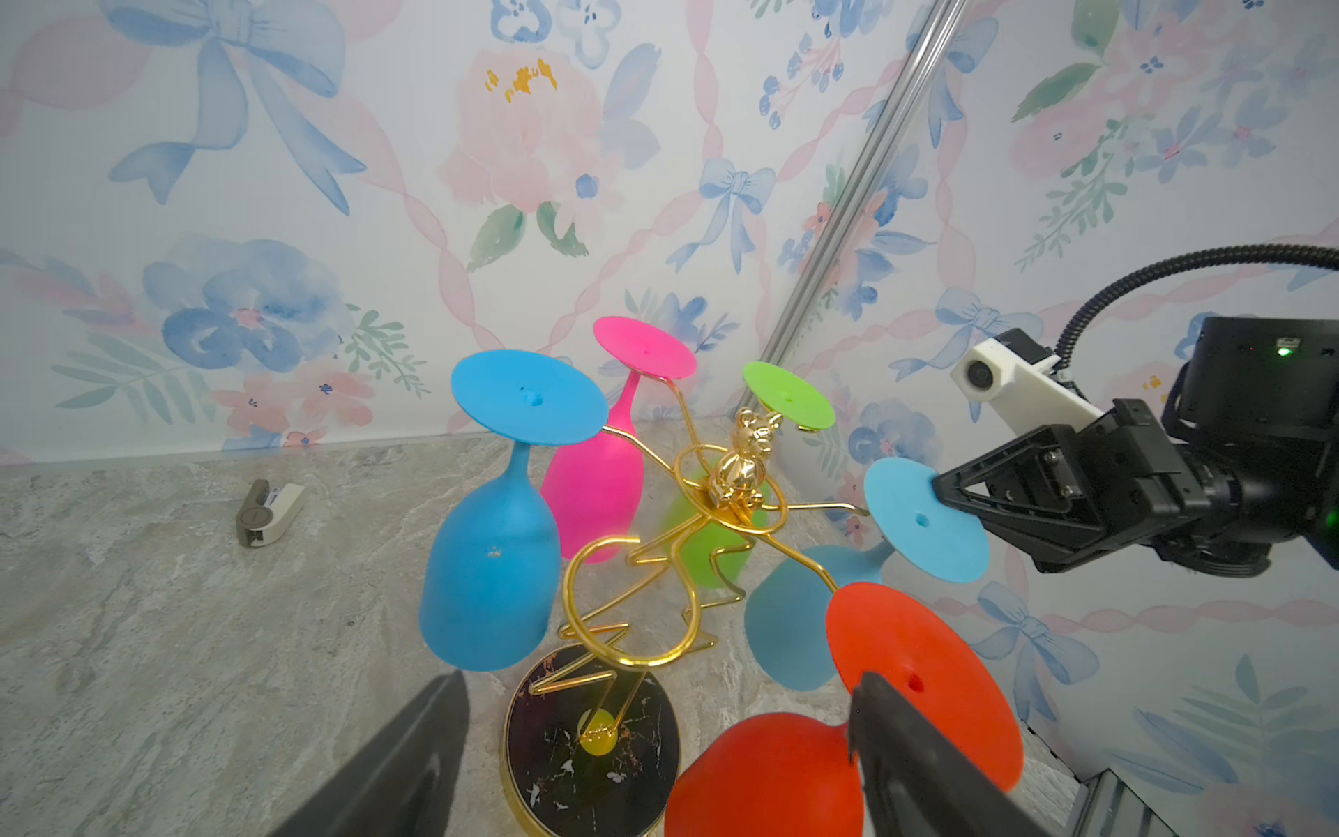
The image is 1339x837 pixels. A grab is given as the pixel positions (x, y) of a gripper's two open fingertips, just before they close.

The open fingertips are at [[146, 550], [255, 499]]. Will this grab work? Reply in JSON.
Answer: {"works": false, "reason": "finger_hits_object"}

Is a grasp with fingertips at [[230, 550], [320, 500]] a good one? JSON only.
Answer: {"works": true}

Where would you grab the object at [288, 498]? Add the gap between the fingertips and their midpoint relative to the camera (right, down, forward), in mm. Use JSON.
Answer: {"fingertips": [[232, 518], [308, 520]], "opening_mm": 59, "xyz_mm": [-373, 83, 449]}

